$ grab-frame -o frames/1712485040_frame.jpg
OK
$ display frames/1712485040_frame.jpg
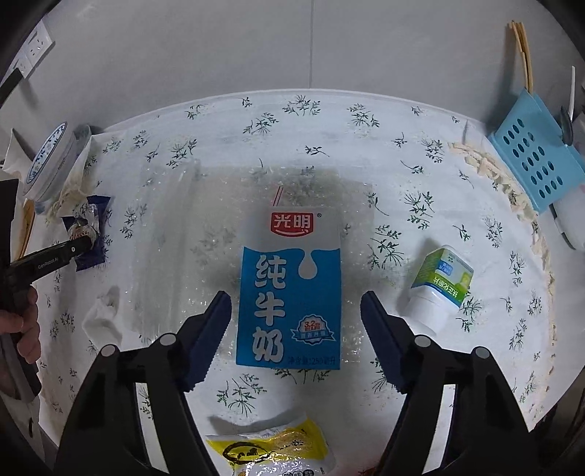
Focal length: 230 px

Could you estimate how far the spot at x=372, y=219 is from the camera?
0.204m.
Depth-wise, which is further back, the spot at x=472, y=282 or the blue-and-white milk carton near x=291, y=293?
The spot at x=472, y=282.
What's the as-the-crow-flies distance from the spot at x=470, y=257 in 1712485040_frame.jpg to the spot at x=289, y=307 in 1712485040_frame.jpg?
0.199m.
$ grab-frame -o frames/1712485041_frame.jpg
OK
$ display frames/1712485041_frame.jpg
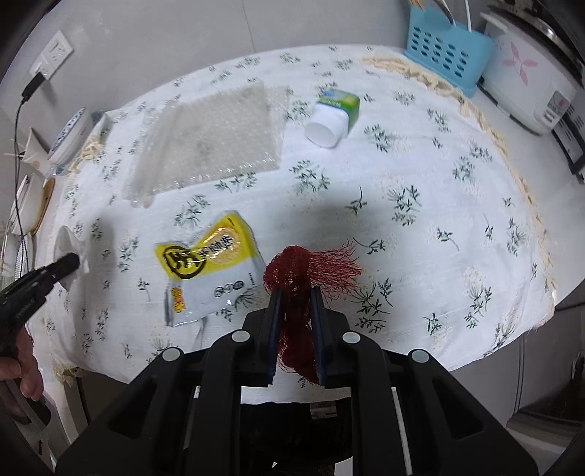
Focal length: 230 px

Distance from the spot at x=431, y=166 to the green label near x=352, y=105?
0.111m.
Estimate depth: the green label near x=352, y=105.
0.204m.
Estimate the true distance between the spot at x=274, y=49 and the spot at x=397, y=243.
0.436m.
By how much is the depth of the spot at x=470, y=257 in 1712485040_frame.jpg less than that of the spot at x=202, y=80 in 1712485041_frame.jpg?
0.136m.
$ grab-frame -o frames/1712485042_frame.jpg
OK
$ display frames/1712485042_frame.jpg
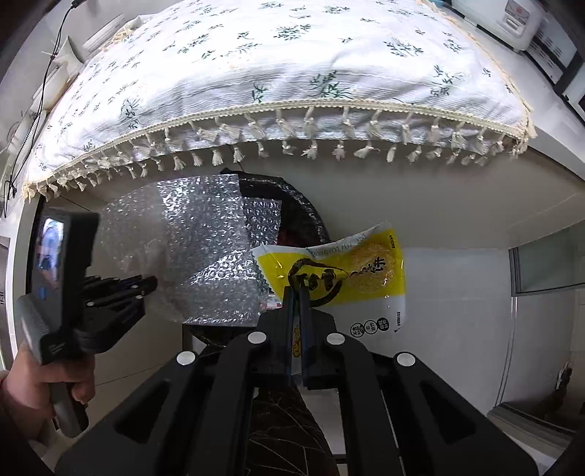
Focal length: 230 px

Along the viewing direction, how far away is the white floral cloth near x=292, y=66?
0.141m.
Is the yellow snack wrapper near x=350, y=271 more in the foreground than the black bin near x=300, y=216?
Yep.
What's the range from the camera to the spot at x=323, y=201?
0.437m.
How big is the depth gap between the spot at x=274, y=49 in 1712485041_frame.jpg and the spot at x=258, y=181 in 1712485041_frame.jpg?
0.109m.
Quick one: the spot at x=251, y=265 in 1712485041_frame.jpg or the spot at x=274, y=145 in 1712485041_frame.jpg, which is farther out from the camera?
The spot at x=274, y=145 in 1712485041_frame.jpg.
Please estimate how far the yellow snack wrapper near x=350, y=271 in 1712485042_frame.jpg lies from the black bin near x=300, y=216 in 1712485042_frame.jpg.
0.231m.
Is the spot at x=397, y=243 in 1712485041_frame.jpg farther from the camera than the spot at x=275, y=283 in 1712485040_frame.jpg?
Yep.
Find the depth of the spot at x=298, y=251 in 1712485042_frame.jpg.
0.130m.
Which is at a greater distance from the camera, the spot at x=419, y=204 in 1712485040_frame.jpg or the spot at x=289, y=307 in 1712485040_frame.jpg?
The spot at x=419, y=204 in 1712485040_frame.jpg.
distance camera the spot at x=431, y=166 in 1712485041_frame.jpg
0.213m.
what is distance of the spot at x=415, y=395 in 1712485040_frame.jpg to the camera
0.048m.
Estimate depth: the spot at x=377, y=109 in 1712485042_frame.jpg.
0.166m.
